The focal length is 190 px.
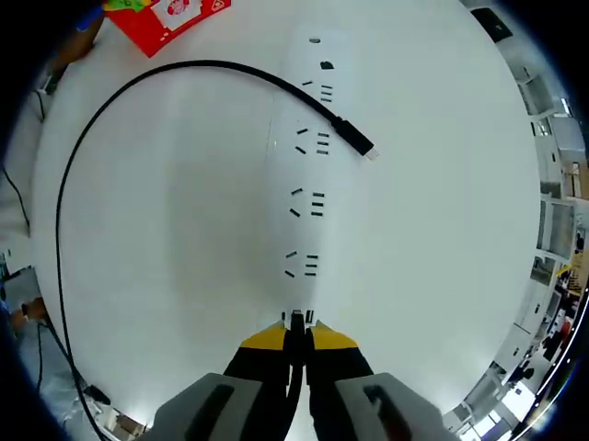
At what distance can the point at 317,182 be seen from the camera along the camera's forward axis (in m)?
0.12

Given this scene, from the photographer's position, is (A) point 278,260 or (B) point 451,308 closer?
(A) point 278,260

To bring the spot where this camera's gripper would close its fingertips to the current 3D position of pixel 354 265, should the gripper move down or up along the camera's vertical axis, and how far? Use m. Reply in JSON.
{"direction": "up", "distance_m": 0.031}

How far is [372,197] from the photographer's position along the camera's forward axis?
0.422 feet

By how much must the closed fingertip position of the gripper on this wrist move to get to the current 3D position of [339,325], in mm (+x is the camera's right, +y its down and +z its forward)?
(23, 21, 15)

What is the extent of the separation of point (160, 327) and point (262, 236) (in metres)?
0.14

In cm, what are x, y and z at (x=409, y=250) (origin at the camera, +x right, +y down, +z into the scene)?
(9.1, 1.5, 13.8)

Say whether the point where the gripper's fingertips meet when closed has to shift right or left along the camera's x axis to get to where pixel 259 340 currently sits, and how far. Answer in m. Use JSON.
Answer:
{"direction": "left", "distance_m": 0.029}

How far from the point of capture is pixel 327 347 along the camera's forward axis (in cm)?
7.7

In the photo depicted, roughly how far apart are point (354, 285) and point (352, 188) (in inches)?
2.79

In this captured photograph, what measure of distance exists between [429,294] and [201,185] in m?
0.21

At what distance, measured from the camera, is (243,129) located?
0.375ft

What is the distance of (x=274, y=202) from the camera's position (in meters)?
0.12

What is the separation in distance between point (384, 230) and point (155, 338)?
231 mm

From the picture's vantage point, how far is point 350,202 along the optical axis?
12.8cm

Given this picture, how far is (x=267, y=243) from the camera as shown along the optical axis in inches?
5.02

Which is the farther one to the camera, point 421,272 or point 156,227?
point 421,272

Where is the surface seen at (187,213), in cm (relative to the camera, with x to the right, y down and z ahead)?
(-7.6, -1.3, 12.0)

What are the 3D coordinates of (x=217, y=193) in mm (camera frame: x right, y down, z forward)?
(-52, -26, 120)

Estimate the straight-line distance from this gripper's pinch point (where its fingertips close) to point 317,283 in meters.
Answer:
0.02

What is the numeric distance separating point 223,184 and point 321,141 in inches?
2.82

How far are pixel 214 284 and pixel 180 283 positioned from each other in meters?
0.03

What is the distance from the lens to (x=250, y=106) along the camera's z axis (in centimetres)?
11.2

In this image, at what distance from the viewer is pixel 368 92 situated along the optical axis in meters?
0.12

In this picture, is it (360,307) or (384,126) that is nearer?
(384,126)
